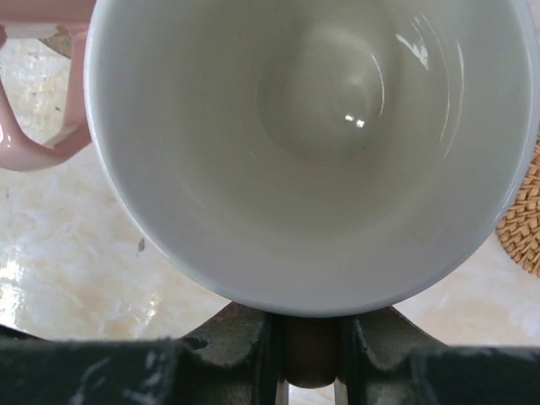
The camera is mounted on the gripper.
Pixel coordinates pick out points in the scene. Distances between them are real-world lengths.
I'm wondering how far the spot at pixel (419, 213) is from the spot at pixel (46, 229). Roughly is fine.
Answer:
22 cm
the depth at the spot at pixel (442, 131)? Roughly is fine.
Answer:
9 cm
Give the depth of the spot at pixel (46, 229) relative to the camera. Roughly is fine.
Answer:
25 cm
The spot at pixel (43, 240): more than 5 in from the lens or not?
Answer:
Yes
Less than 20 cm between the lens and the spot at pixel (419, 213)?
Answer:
Yes
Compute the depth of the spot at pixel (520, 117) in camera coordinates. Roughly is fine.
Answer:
7 cm
